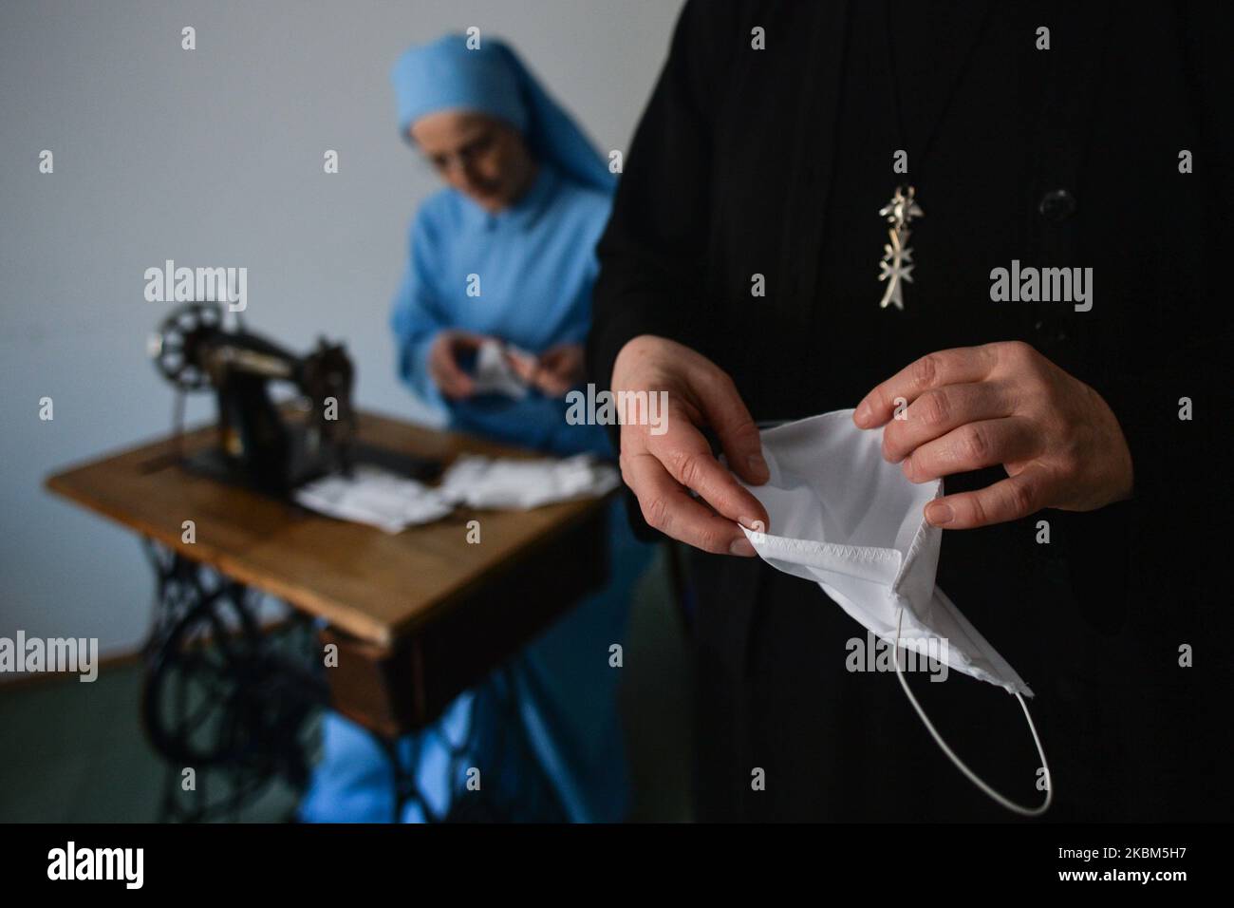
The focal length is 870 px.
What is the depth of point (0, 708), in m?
1.401
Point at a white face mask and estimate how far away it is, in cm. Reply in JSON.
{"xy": [871, 551], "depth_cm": 45.4}
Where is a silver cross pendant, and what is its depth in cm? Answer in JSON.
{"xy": [899, 246], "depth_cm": 53.2}
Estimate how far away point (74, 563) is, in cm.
141.4
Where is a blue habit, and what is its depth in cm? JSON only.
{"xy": [529, 309], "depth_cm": 112.0}
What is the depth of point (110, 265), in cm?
129.9
